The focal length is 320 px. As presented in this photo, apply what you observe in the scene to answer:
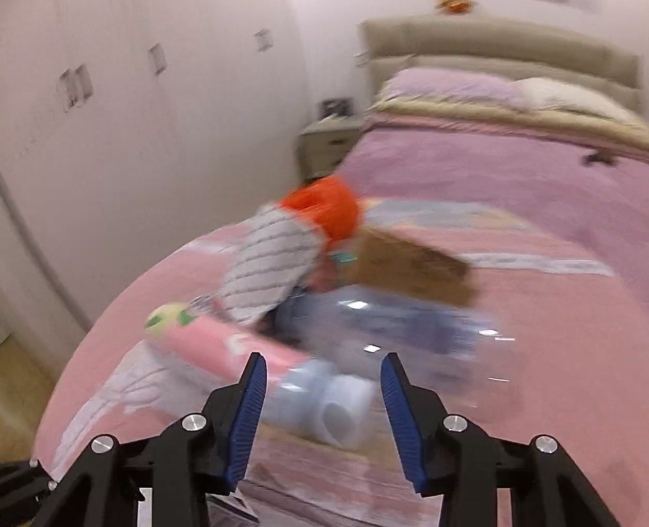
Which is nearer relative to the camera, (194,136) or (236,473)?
(236,473)

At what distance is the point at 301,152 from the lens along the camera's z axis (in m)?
2.098

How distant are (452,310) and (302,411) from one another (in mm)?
99

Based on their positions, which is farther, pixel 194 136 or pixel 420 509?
pixel 194 136

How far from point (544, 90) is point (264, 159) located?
5.033 feet

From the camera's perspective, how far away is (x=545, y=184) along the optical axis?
752mm

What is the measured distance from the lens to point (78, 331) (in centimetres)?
76.8

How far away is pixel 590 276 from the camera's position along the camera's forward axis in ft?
0.665

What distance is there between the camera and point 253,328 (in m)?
0.214

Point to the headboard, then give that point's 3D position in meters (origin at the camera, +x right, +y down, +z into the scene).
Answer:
[497,44], at (0.987, -1.297, 1.313)

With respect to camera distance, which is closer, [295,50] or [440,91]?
[440,91]

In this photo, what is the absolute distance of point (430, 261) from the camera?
0.617ft

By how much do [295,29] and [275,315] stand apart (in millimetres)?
2315

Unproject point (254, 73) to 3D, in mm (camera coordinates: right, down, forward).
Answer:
(-379, -1047, 1493)

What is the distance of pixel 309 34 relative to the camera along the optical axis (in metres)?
1.797

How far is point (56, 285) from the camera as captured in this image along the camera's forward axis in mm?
690

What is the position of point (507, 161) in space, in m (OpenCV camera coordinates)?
(0.612, -0.355, 0.908)

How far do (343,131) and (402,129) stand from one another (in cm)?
63.6
